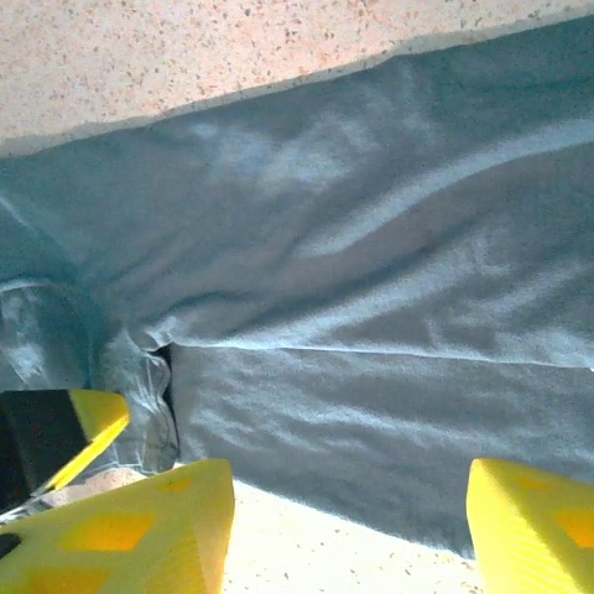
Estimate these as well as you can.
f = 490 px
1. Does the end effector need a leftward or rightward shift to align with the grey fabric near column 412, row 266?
right
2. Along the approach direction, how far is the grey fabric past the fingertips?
5.3 in
